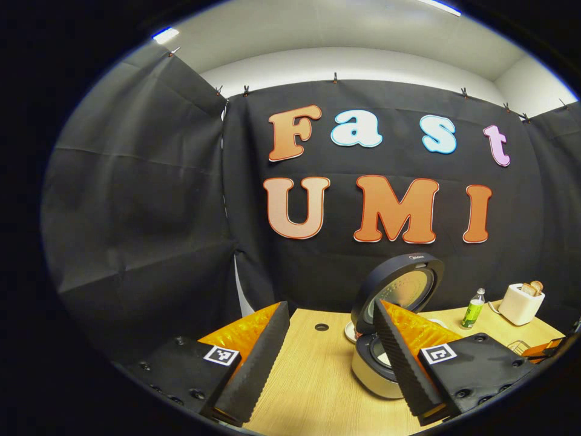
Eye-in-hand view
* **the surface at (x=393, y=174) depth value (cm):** 73.2
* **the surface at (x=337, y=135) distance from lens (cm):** 82.3
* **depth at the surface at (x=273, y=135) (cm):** 94.8
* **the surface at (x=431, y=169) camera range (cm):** 66.5
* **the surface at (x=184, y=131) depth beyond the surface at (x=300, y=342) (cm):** 16.6
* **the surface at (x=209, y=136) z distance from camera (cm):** 94.2
